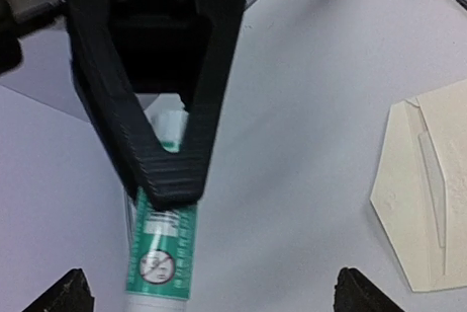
Which border of the frame, right or left, lies furthest from the cream envelope? Answer: left
With 12 o'clock as straight ahead, which is closer to the direction of the cream envelope for a viewer at the camera looking where it looks: 9 o'clock or 3 o'clock? Answer: 3 o'clock
